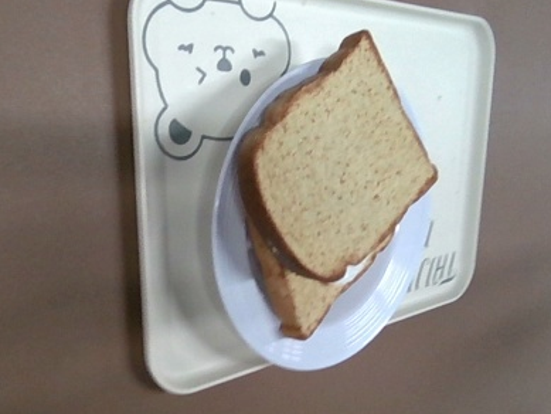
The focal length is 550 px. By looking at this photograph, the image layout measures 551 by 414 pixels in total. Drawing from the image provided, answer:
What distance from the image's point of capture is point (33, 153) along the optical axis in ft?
0.95

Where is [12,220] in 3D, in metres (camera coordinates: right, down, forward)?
(-0.142, 0.007, 0.284)

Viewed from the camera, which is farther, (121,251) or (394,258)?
(394,258)

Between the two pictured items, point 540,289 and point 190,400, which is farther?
point 540,289

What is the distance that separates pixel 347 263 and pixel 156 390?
0.15 meters

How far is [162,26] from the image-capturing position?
0.33m

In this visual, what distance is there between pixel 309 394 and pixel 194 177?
21.6cm

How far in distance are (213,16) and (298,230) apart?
146 millimetres

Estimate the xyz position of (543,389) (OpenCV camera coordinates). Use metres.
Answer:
(0.369, 0.252, 0.771)

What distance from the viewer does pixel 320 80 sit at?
345mm

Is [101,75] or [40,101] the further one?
[101,75]

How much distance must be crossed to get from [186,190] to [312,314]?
120 millimetres

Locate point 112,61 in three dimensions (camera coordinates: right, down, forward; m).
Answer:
(-0.093, -0.083, 0.315)

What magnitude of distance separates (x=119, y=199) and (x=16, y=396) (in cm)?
12.9

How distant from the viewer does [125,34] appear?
0.32 m

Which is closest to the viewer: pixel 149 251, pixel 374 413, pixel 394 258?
pixel 149 251

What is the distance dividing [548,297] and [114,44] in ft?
2.15

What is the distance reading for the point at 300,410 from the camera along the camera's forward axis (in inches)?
17.64

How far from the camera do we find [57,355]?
307 millimetres

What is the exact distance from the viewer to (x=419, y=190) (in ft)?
1.30

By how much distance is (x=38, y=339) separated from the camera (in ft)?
0.98

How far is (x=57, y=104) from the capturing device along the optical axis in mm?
296

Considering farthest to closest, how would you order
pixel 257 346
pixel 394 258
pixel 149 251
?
pixel 394 258 > pixel 257 346 > pixel 149 251
